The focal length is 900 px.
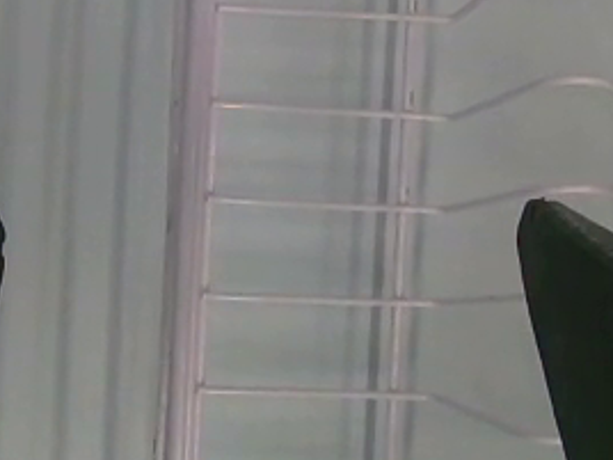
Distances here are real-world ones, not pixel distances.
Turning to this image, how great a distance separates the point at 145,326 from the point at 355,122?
97 millimetres

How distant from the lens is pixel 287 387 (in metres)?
0.308

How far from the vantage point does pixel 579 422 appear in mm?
128

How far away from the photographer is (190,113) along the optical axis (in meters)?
0.291

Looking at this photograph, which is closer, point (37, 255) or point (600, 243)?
point (600, 243)

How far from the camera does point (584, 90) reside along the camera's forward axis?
316 millimetres

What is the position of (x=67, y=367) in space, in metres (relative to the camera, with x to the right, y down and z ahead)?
(-0.078, 0.044, 0.293)

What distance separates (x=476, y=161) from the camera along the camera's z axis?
312 millimetres

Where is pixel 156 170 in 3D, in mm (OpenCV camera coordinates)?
(-49, -20, 291)

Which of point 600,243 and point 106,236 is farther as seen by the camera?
point 106,236

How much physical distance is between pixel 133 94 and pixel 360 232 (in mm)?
89

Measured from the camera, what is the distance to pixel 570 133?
0.317 m

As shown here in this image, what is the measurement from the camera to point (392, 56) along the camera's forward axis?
0.302m

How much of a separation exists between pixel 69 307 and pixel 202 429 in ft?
0.196

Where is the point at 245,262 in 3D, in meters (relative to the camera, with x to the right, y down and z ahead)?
(-0.020, 0.010, 0.301)

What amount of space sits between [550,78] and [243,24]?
0.109 metres

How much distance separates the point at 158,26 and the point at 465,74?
0.106 metres

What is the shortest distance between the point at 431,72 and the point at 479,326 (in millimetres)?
89

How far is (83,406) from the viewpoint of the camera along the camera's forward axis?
29.6 cm

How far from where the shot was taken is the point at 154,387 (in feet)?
0.981
